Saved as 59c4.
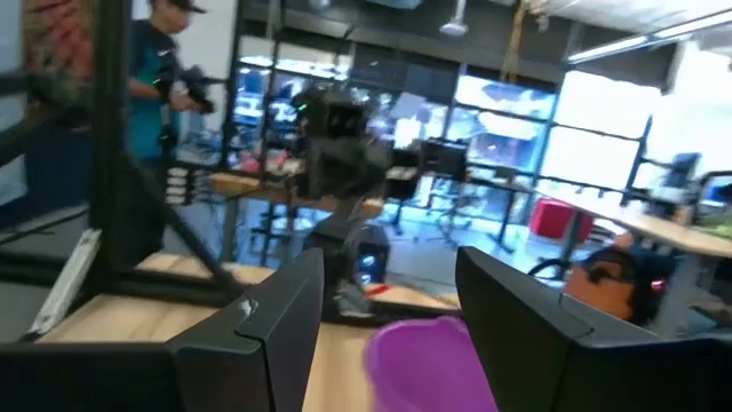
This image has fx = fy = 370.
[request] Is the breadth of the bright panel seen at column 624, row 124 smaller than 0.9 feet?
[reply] no
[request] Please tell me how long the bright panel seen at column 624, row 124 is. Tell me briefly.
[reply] Probably 3.4 feet.
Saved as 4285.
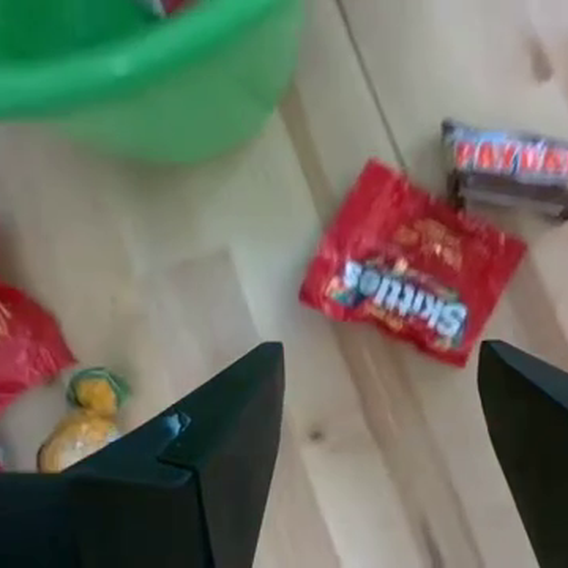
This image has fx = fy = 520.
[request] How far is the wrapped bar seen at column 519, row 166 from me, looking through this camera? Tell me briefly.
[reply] Maybe 0.7 feet.
